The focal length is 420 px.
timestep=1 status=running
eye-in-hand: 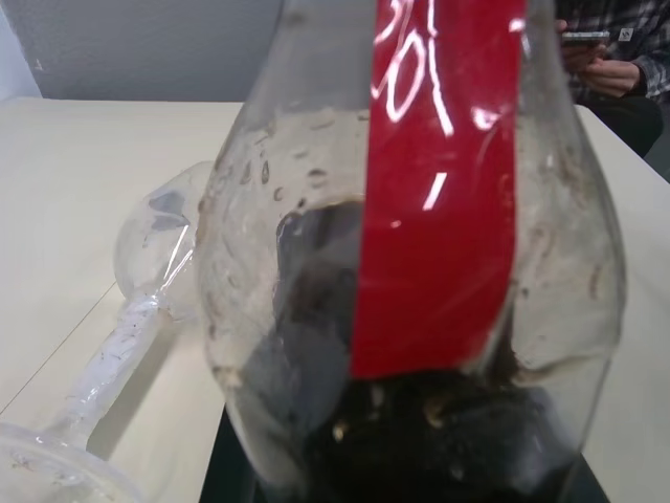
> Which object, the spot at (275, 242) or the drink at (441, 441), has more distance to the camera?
The spot at (275, 242) is further away.
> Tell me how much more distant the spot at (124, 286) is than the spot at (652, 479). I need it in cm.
The spot at (124, 286) is 4.1 centimetres farther back.
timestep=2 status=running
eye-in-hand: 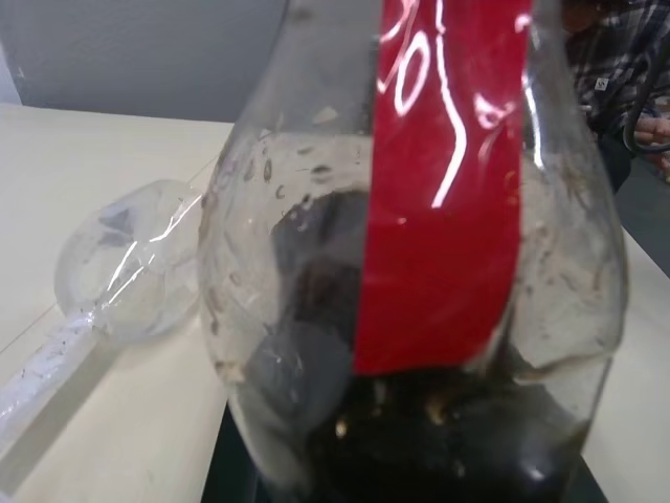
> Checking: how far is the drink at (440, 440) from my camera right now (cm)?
It's 6.2 centimetres away.
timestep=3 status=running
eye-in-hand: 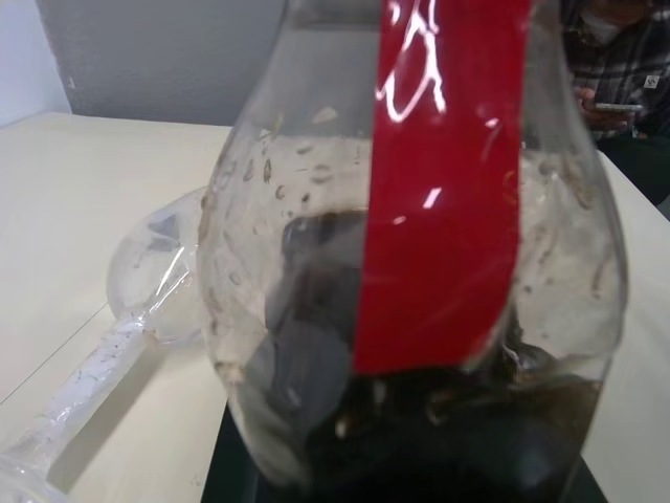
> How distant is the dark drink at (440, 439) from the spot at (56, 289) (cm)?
They're about 29.3 centimetres apart.
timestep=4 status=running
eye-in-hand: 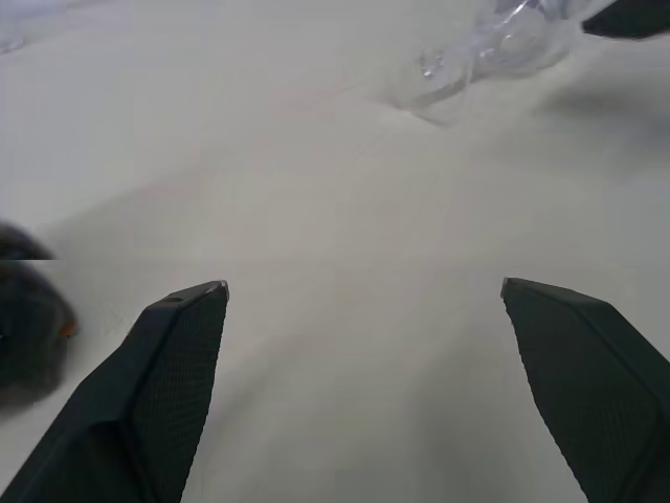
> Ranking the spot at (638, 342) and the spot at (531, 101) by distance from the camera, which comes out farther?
I think the spot at (531, 101).
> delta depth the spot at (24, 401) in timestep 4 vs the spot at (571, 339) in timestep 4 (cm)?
by 7.8 centimetres
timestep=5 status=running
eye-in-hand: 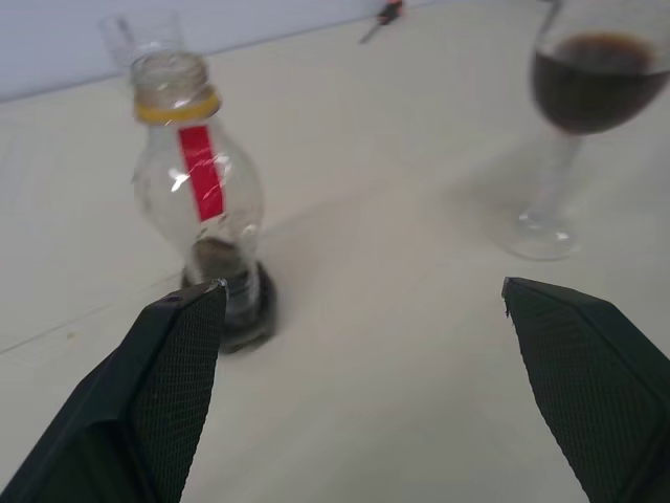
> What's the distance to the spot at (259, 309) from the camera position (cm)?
About 24.2 centimetres from the camera.
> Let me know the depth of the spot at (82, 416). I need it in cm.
Close to 5.8 centimetres.
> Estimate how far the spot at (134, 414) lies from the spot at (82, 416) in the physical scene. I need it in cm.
roughly 0.7 centimetres
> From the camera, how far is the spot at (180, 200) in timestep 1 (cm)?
Somewhere near 20.7 centimetres.
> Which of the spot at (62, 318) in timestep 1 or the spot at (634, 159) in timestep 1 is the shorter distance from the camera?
The spot at (62, 318) in timestep 1.
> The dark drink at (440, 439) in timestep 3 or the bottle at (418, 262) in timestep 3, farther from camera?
The bottle is further away.
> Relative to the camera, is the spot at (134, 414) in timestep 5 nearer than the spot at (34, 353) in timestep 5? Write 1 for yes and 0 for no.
1
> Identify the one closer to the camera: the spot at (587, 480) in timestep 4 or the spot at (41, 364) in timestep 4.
The spot at (587, 480) in timestep 4 is closer to the camera.
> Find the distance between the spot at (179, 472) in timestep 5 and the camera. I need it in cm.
The depth is 7.3 centimetres.
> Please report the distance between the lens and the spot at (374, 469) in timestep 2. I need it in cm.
The camera is 6.2 centimetres from the spot at (374, 469) in timestep 2.
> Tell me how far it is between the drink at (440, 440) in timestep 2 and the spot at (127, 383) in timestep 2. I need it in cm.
I get 18.7 centimetres.
